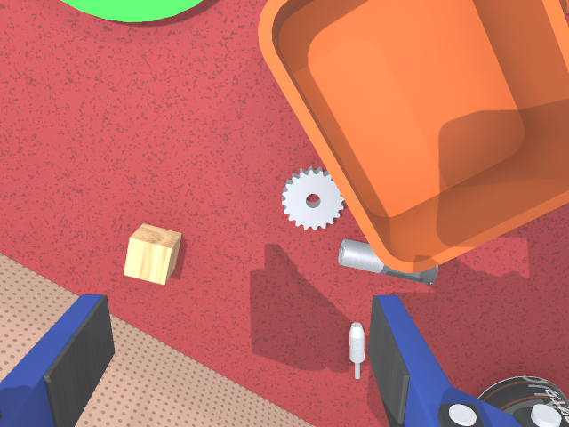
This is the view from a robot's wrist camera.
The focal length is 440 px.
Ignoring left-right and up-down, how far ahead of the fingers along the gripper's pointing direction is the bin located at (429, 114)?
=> Still 172 millimetres.
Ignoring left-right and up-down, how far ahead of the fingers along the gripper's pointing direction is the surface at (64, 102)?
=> Still 185 millimetres.
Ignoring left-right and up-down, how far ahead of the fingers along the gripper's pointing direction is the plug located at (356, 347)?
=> Still 164 millimetres.
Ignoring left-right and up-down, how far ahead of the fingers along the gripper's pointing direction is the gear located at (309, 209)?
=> Still 165 millimetres.
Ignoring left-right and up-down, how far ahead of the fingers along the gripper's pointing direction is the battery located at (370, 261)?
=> Still 157 millimetres.
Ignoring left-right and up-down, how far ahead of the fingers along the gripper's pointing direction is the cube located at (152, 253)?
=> Still 154 millimetres.
